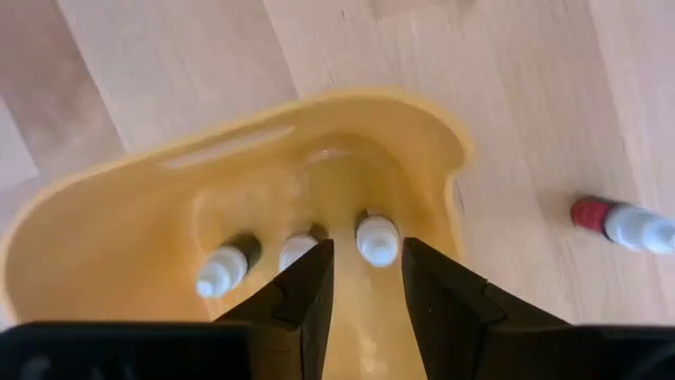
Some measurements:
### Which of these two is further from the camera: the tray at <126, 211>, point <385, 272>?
Comparing the tray at <126, 211> with point <385, 272>, the object at greater depth is point <385, 272>.

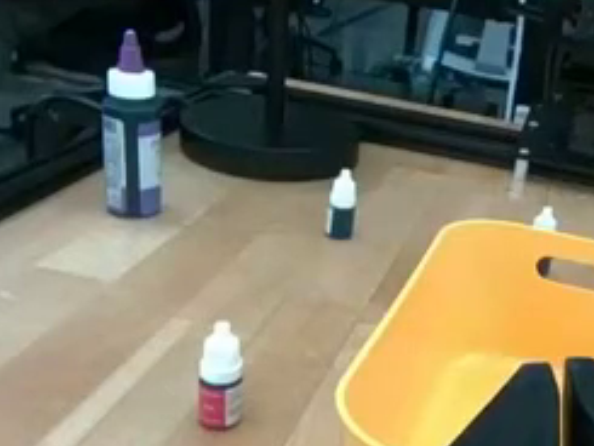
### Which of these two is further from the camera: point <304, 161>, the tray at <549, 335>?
Comparing point <304, 161> with the tray at <549, 335>, the object at greater depth is point <304, 161>.

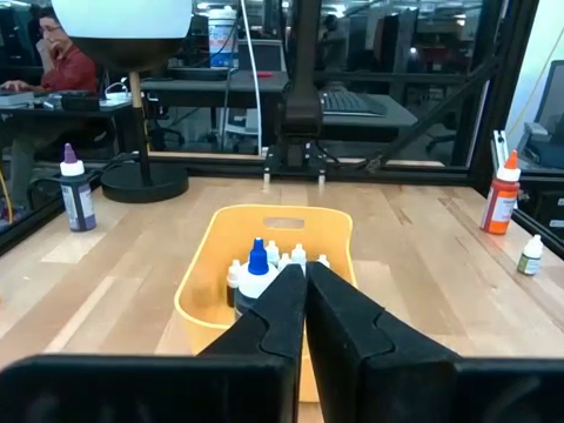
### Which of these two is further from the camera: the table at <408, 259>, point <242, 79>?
Comparing the table at <408, 259> with point <242, 79>, the object at greater depth is point <242, 79>.

